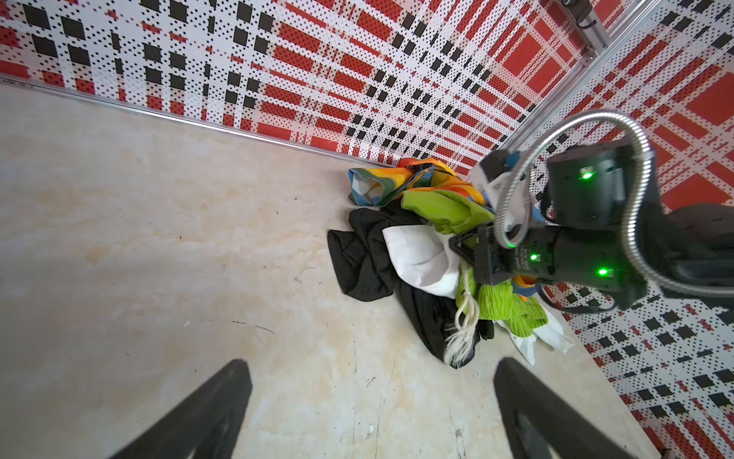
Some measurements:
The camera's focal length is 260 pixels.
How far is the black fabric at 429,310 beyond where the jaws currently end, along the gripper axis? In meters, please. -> Approximately 0.236m.
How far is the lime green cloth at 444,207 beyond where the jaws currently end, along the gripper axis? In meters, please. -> Approximately 0.343m.
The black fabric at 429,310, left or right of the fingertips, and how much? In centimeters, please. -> My estimate is 9.2cm right.
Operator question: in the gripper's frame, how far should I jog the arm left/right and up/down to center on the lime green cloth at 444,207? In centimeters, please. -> It's 12.9cm right and 8.2cm down in the gripper's frame.
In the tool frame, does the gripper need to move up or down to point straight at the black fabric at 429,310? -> In the gripper's own frame, the vertical direction toward the black fabric at 429,310 is down.
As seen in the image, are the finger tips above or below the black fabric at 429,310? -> In the image, the finger tips are below the black fabric at 429,310.
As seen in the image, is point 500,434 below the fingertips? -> Yes.
